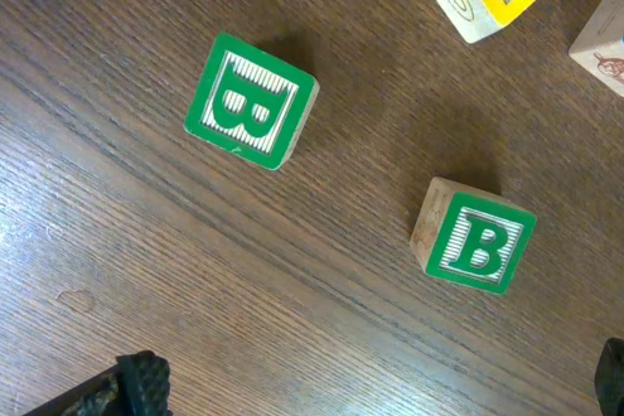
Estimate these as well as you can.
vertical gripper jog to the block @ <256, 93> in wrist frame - up: 6 centimetres
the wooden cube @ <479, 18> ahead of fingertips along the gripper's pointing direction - 7 centimetres
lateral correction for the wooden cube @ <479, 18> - right
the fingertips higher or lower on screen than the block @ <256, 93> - lower
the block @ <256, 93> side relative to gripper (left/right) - left
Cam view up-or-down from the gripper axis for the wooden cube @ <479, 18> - up
